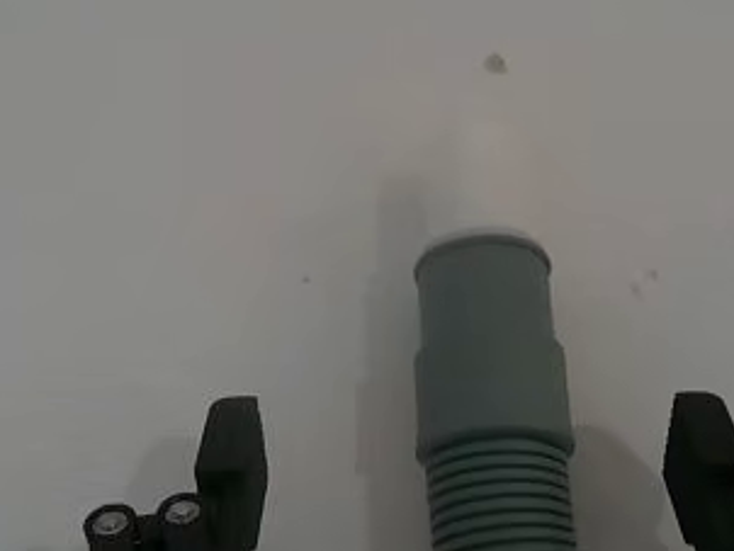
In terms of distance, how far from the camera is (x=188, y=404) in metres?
0.191

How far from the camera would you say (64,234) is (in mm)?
213

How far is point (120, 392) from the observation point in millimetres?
194

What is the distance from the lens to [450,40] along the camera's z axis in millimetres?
227

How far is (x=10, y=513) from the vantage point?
7.22 inches

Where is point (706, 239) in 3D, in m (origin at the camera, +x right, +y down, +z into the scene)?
(0.070, -0.007, 0.194)

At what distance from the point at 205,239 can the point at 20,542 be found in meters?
0.071

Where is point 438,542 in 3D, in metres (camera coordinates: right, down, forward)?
(0.011, 0.041, 0.145)

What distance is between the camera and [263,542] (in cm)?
17.6

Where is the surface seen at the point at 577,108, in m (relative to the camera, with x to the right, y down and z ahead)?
(0.047, -0.037, 0.213)

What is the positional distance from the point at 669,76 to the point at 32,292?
147 millimetres

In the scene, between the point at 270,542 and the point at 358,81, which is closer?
the point at 270,542

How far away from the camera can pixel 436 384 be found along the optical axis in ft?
0.511

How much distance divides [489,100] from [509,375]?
8.6cm

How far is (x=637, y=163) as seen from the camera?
204 millimetres

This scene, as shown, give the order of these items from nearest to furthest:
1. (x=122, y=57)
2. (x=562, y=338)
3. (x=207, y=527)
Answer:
(x=207, y=527) → (x=562, y=338) → (x=122, y=57)

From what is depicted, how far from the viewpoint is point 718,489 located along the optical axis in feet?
0.476

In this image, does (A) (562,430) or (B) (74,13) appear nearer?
(A) (562,430)

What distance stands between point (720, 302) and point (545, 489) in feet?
0.222

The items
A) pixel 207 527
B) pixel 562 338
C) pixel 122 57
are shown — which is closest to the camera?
pixel 207 527

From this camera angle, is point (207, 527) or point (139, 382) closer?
point (207, 527)

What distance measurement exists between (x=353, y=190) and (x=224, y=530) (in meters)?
0.089

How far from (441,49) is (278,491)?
0.110m
